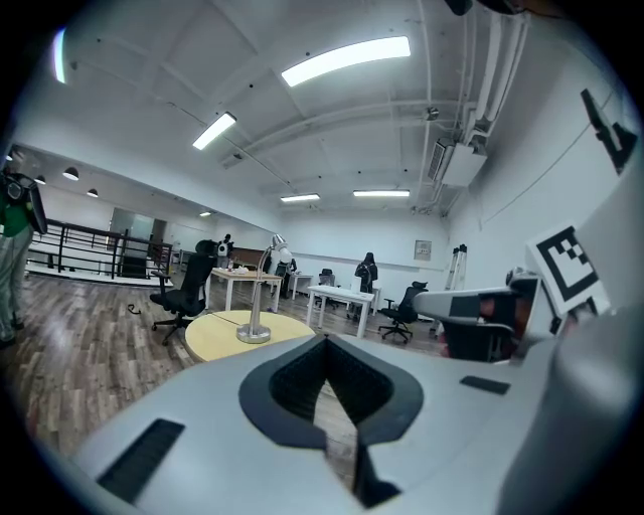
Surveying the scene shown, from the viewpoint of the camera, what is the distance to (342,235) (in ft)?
15.96

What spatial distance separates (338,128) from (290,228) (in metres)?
4.11

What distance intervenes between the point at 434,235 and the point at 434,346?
301.1 centimetres

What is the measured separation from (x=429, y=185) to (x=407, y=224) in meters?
1.40

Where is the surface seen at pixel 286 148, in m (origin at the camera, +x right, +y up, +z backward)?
(-0.861, 2.487, -2.922)

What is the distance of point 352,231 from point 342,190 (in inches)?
51.79

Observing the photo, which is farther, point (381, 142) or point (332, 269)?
point (332, 269)

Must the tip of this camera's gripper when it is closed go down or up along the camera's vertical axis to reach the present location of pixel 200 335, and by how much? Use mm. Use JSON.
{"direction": "down", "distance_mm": 258}

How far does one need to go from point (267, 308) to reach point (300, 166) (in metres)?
3.52

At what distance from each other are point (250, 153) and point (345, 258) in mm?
3951

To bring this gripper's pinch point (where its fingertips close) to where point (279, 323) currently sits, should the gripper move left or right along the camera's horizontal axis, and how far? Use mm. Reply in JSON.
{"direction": "left", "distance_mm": 270}

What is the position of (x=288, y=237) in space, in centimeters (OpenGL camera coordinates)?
(-140.2, 80.6, -573.8)

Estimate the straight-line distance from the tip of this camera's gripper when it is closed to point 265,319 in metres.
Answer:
0.87

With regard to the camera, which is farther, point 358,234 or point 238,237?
point 238,237

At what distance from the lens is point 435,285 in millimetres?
3612

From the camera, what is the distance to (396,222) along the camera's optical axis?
4.22 metres

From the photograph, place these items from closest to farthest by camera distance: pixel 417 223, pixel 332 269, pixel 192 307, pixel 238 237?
1. pixel 192 307
2. pixel 417 223
3. pixel 332 269
4. pixel 238 237

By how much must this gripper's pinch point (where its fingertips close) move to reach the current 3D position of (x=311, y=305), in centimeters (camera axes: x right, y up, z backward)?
(-20.1, -63.1, -205.5)

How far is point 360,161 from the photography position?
9.749ft

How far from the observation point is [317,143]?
2.69m

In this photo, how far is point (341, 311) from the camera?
3941mm

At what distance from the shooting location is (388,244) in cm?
425.6

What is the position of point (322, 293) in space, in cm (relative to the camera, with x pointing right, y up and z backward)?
(-3.0, -48.8, -210.5)

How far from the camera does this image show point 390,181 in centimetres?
334.3

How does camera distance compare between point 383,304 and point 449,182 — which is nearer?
point 449,182

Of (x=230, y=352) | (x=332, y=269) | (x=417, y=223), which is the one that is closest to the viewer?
(x=230, y=352)

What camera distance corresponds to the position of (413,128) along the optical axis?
6.128ft
